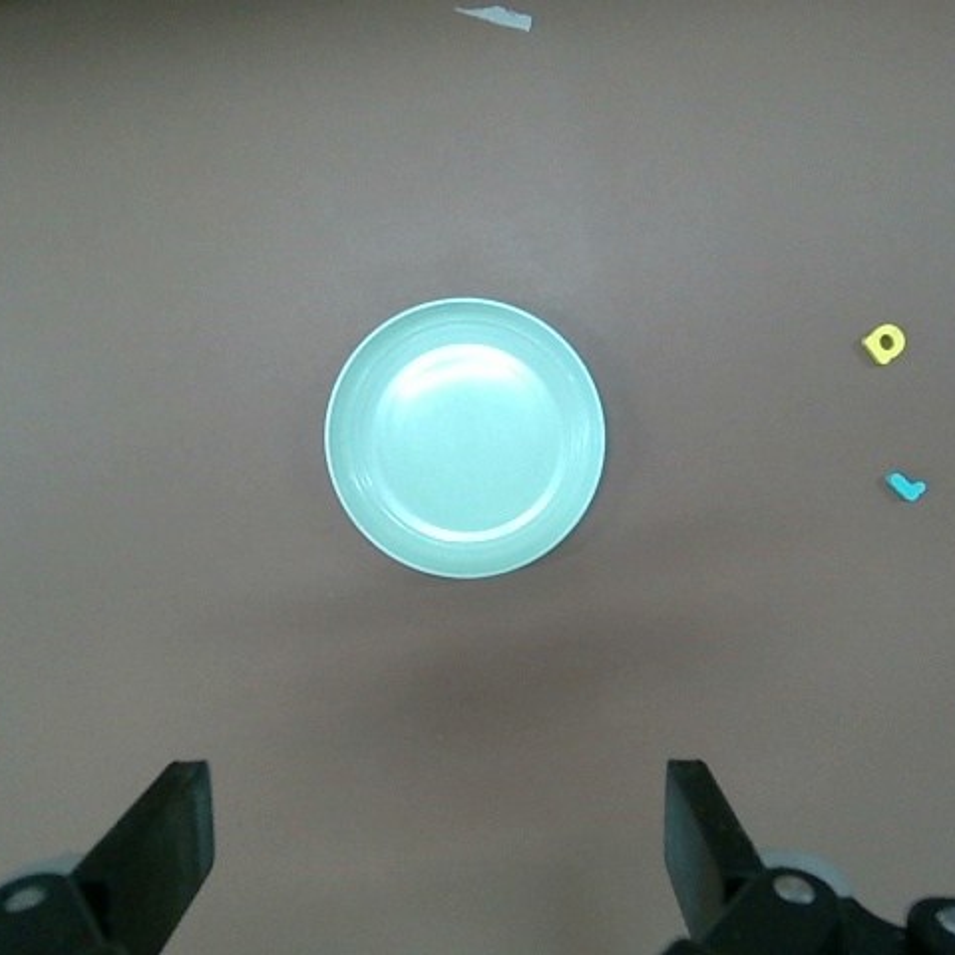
The gap from the gripper tips to the green plate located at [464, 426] is around 407 mm.
